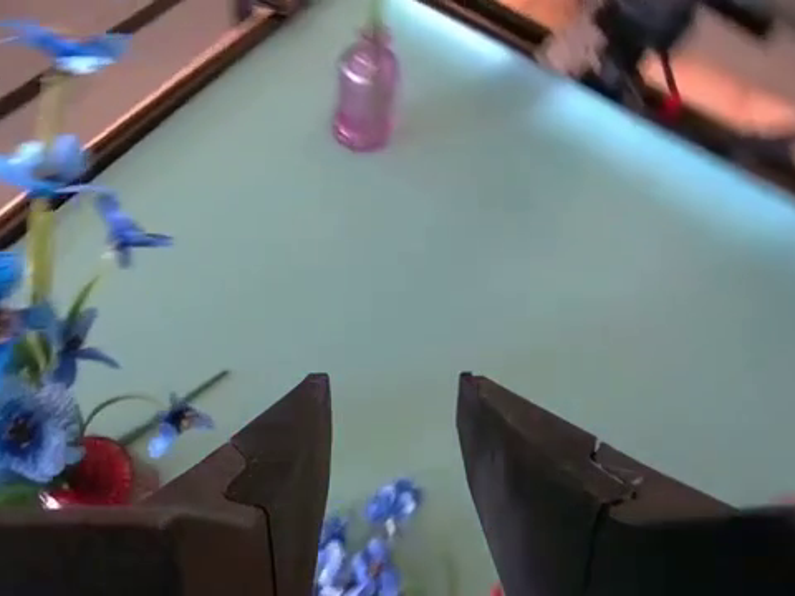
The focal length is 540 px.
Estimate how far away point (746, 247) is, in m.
0.576
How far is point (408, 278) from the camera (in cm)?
52.9
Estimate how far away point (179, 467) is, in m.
0.435
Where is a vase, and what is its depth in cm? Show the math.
Pixel: (368, 68)
Edge pixels: (338, 85), (396, 90)
Size in the image = √((396 - 338)² + (90 - 85)²) = 58 px
Physical size ≈ 5.9 cm
Distance from the camera = focal length × physical size / size in the image = 540 × 5.9 / 58 = 54.9 cm
